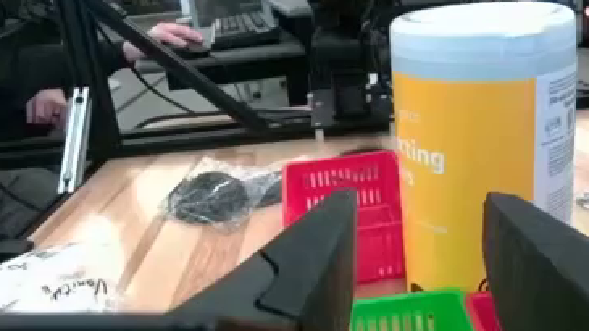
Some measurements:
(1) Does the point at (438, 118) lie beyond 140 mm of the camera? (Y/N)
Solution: Y
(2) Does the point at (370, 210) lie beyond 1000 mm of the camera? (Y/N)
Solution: N
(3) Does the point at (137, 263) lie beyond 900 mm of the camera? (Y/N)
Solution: N
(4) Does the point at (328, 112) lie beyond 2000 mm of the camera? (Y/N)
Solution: N
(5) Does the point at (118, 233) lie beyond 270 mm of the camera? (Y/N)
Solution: Y
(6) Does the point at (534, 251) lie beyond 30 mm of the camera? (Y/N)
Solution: Y
